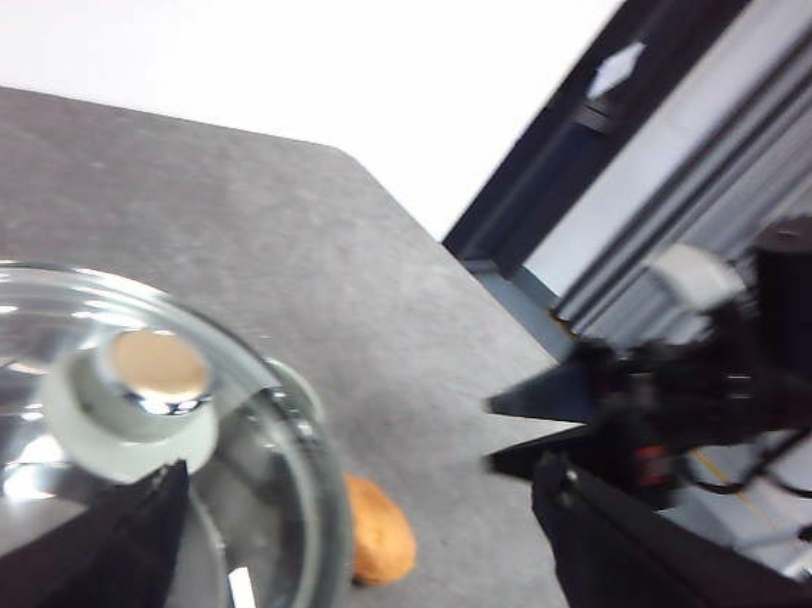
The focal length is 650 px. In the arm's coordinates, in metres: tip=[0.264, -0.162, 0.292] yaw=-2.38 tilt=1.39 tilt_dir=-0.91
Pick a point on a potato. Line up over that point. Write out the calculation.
Potato: pixel (381, 533)
Going straight down, the gripper lands: below the picture
Gap right in the picture ≈ 0.150 m
Gap up in the picture ≈ 0.234 m
Picture right, in the arm's axes = (cos(yaw), sin(yaw)) = (cos(-2.38), sin(-2.38)) = (-0.724, -0.690)
Picture up, in the arm's axes = (-sin(yaw), cos(yaw)) = (0.690, -0.724)
Move = gap right × picture right + gap up × picture up = 0.150 × (-0.724, -0.690) + 0.234 × (0.690, -0.724) = (0.053, -0.273) m
Goal = tip + move = (0.264, -0.162) + (0.053, -0.273) = (0.317, -0.435) m
Length of the move = √(0.053² + (-0.273)²) = 0.278 m
Lined up before moving (within 0.02 m)? 0.278 ≥ 0.02, so no
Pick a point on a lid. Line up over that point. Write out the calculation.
Lid: pixel (109, 476)
Going straight down, the gripper lands: below the picture
Gap right in the picture ≈ -0.043 m
Gap up in the picture ≈ 0.080 m
Picture right, in the arm's axes = (cos(yaw), sin(yaw)) = (cos(-2.38), sin(-2.38)) = (-0.724, -0.690)
Picture up, in the arm's axes = (-sin(yaw), cos(yaw)) = (0.690, -0.724)
Move = gap right × picture right + gap up × picture up = -0.043 × (-0.724, -0.690) + 0.080 × (0.690, -0.724) = (0.086, -0.028) m
Goal = tip + move = (0.264, -0.162) + (0.086, -0.028) = (0.350, -0.190) m
Length of the move = √(0.086² + (-0.028)²) = 0.090 m
Lined up before moving (within 0.02 m)? 0.090 ≥ 0.02, so no
